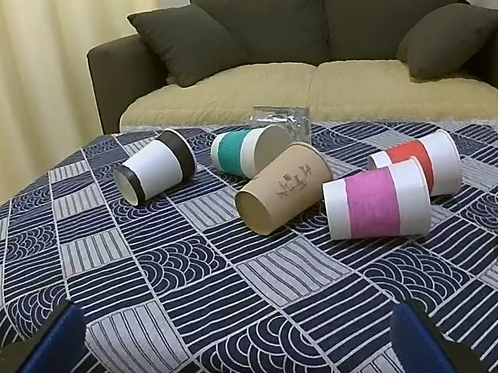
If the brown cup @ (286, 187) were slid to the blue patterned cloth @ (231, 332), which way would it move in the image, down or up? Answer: down
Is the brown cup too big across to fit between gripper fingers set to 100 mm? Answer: nope
